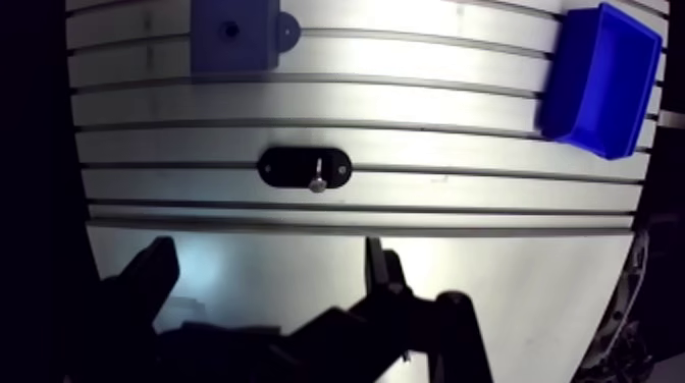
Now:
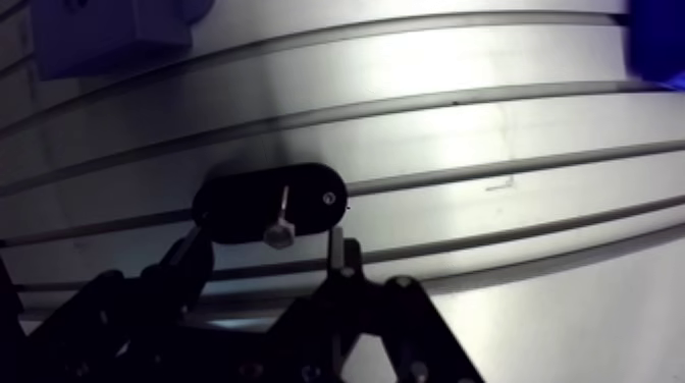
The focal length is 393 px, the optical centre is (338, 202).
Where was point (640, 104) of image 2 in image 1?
[541, 148]
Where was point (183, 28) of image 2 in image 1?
[276, 54]
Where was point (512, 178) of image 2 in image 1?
[447, 177]
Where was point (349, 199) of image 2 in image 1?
[352, 172]
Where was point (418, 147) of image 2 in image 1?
[396, 150]
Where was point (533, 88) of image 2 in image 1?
[470, 128]
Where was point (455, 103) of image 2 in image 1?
[421, 129]
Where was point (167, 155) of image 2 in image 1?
[247, 127]
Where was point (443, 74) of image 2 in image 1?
[419, 113]
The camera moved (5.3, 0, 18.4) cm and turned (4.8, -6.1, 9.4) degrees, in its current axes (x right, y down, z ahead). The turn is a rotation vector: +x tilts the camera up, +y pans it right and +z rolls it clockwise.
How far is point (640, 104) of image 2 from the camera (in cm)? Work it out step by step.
Same point in image 1: (541, 148)
Lens distortion: too large to triangulate
Depth ≈ 22.3 cm
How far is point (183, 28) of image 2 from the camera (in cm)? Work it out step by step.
Same point in image 1: (276, 54)
Lens distortion: too large to triangulate
Depth ≈ 21.0 cm
